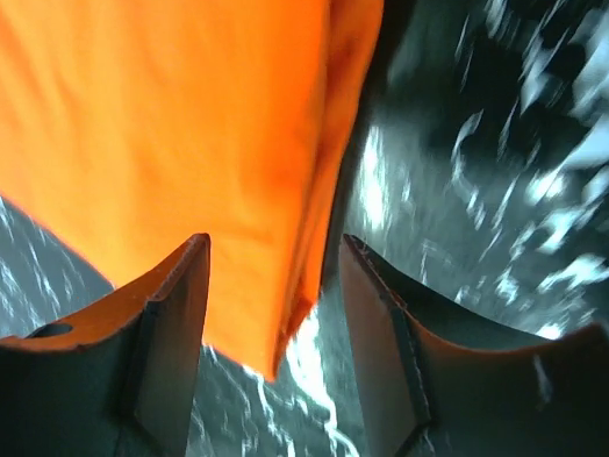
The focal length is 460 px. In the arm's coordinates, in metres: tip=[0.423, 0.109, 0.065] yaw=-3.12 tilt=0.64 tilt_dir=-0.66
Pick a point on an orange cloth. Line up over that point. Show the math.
Orange cloth: pixel (159, 56)
Where the gripper would land: (319, 196)
Offset right in the picture ~ -0.063 m
Offset up in the picture ~ 0.049 m
Picture right, in the arm's axes = (cos(yaw), sin(yaw)) = (cos(-3.12), sin(-3.12)) = (-1.000, -0.022)
Picture up, in the arm's axes = (-sin(yaw), cos(yaw)) = (0.022, -1.000)
Move = offset right * picture right + offset up * picture up = -0.063 * (-1.000, -0.022) + 0.049 * (0.022, -1.000) = (0.064, -0.048) m
New position = tip + move = (0.423, 0.109) + (0.064, -0.048) = (0.487, 0.061) m
Distance to move = sqrt(0.064**2 + (-0.048)**2) = 0.080 m
Lined up before moving (within 0.02 m)? 0.080 >= 0.02, so no
